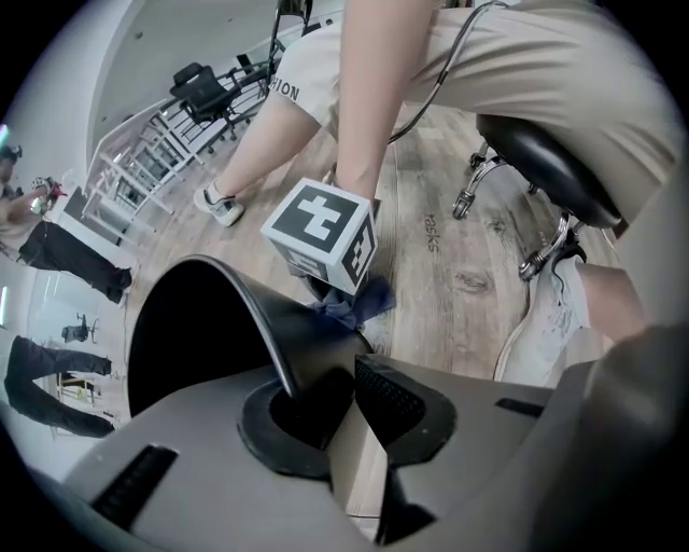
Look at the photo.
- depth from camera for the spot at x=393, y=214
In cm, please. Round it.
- 37 centimetres.
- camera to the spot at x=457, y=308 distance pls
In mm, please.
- 257 millimetres.
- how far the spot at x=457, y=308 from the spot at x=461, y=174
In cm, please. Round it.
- 40 centimetres.
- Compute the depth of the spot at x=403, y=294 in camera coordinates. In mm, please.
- 291 millimetres.
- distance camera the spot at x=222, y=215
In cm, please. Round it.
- 47 centimetres.
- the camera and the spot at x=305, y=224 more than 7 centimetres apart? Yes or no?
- Yes.
